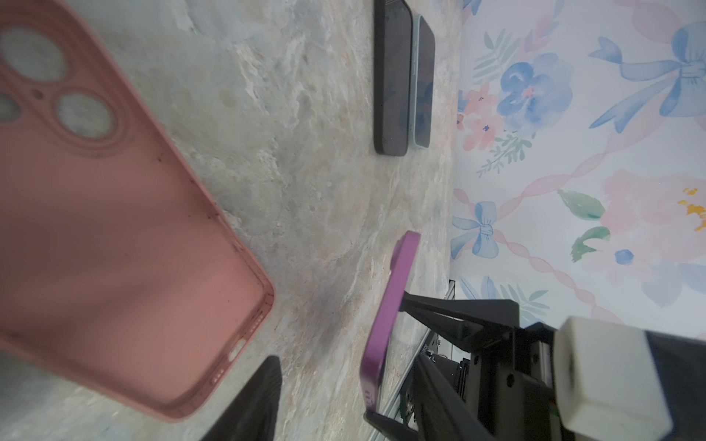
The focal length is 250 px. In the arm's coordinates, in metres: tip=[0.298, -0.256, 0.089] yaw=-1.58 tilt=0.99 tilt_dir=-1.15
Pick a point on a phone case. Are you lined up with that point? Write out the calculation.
Phone case: pixel (408, 244)
Where the gripper would land if it went straight down: (344, 368)
Offset right in the image ≈ 0.044 m
Offset up in the image ≈ 0.038 m
Image right, in the arm's axes = (cos(yaw), sin(yaw)) = (cos(-1.58), sin(-1.58)) = (-0.009, -1.000)
Image up, in the arm's axes = (-sin(yaw), cos(yaw)) = (1.000, -0.009)
Move = offset right · image right + offset up · image up = 0.044 · (-0.009, -1.000) + 0.038 · (1.000, -0.009) = (0.038, -0.044) m
Target = tip + move = (0.298, -0.256) + (0.038, -0.044) = (0.336, -0.300) m
Length of the move = √(0.038² + (-0.044)²) = 0.058 m
Lined up (within 0.02 m)? 0.058 ≥ 0.02, so no
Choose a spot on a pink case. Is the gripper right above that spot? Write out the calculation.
Pink case: pixel (136, 291)
Where the gripper would land if it went straight down: (344, 368)
Offset right in the image ≈ -0.039 m
Offset up in the image ≈ 0.024 m
Image right, in the arm's axes = (cos(yaw), sin(yaw)) = (cos(-1.58), sin(-1.58)) = (-0.009, -1.000)
Image up, in the arm's axes = (-sin(yaw), cos(yaw)) = (1.000, -0.009)
Move = offset right · image right + offset up · image up = -0.039 · (-0.009, -1.000) + 0.024 · (1.000, -0.009) = (0.024, 0.039) m
Target = tip + move = (0.298, -0.256) + (0.024, 0.039) = (0.322, -0.217) m
Length of the move = √(0.024² + 0.039²) = 0.046 m
Lined up (within 0.02 m)? 0.046 ≥ 0.02, so no
